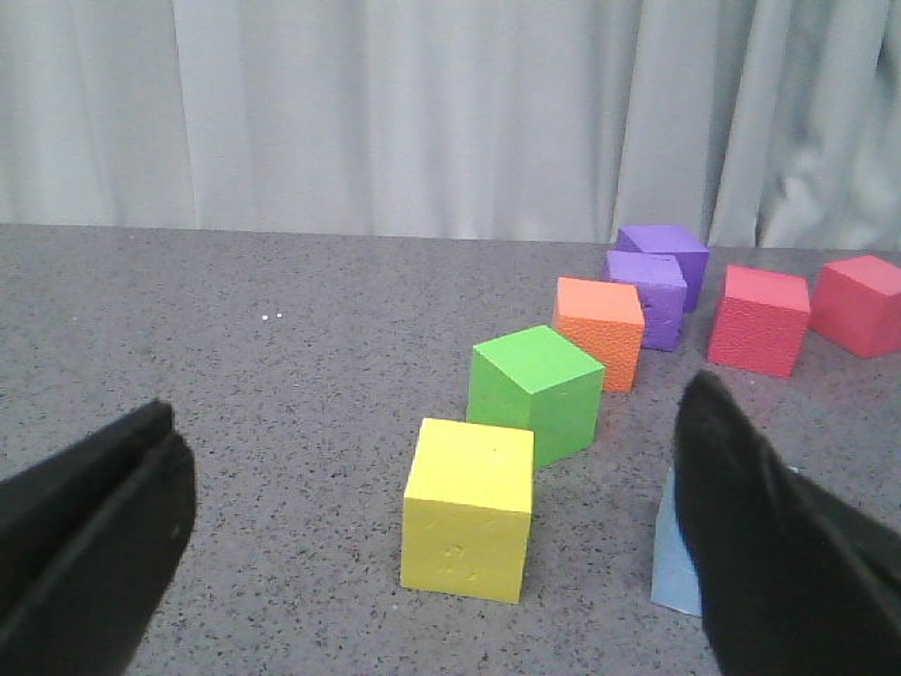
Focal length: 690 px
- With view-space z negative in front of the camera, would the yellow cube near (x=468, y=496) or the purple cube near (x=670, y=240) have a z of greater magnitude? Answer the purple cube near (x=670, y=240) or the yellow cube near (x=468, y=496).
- the purple cube
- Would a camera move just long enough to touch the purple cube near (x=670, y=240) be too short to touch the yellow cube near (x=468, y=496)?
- no
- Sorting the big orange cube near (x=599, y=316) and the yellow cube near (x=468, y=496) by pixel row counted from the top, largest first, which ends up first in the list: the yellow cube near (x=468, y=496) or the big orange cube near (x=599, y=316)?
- the yellow cube
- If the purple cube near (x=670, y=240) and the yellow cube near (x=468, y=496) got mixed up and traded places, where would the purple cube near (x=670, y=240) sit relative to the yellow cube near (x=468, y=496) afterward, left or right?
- left
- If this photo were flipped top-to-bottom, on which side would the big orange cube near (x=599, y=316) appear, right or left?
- right
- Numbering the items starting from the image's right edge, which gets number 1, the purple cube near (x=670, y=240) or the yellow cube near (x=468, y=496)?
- the purple cube
